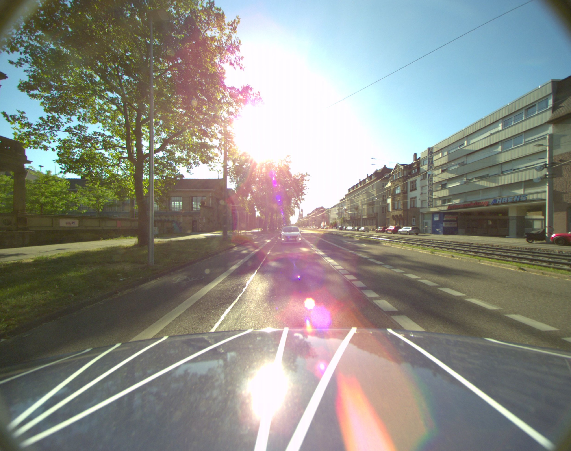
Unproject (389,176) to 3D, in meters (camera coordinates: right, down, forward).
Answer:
(30.96, -15.33, 60.17)

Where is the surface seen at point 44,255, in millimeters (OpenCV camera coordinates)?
(-10665, 1243, 8818)

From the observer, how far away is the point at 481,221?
35.2 meters

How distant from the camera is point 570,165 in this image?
61.3 ft

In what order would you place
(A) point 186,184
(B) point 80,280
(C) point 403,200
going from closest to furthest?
1. (B) point 80,280
2. (A) point 186,184
3. (C) point 403,200

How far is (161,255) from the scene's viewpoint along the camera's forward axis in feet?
31.3

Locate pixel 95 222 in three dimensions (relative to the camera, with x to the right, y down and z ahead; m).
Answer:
(-14.20, -0.38, 14.86)

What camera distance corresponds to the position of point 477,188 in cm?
2783

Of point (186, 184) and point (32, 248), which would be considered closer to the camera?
point (32, 248)

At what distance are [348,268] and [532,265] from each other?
8.40 m

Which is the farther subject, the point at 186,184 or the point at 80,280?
the point at 186,184

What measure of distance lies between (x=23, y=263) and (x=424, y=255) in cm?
1672

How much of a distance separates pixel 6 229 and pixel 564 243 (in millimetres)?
36462

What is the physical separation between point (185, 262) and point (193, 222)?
28.6 metres

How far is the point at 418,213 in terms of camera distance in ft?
134

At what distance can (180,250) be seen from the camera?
11.4 metres

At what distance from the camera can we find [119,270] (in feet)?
22.0

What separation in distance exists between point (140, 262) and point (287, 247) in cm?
940

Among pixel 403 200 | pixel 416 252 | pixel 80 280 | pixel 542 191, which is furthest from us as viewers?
pixel 403 200

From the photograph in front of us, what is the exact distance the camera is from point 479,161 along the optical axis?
2750cm

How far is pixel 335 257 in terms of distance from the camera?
10.1 m

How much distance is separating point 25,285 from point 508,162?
39.2 m

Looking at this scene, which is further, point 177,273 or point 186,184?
point 186,184
